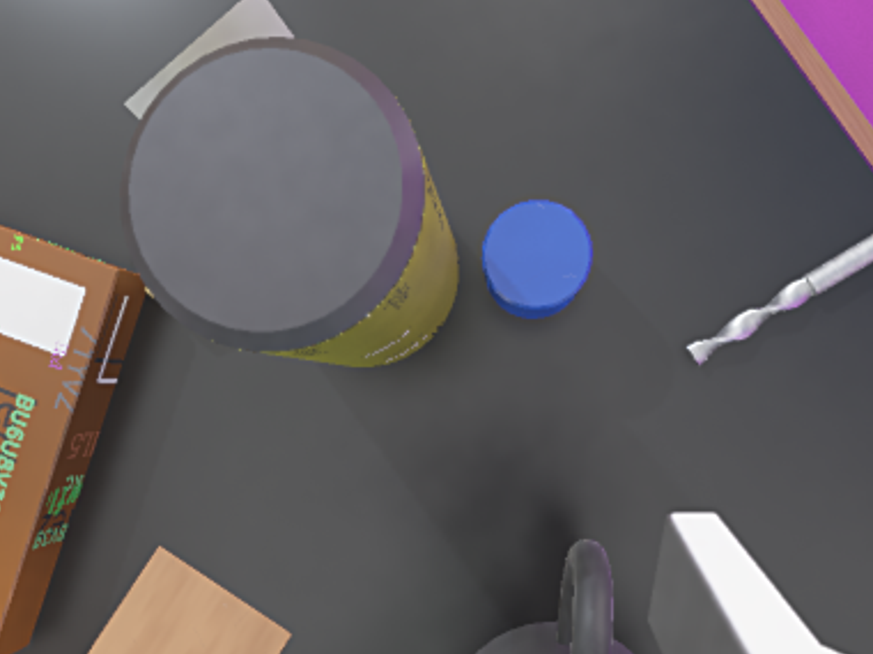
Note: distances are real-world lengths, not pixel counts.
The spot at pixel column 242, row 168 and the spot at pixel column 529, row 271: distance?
4.2 inches
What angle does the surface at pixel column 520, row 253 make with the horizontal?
0 deg
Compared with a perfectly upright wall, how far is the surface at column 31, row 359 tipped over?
90 deg
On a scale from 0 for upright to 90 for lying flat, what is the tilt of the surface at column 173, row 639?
79 deg
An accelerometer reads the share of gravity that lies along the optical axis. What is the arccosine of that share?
7 deg
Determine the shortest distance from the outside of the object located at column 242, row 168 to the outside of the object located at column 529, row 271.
0.3 inches
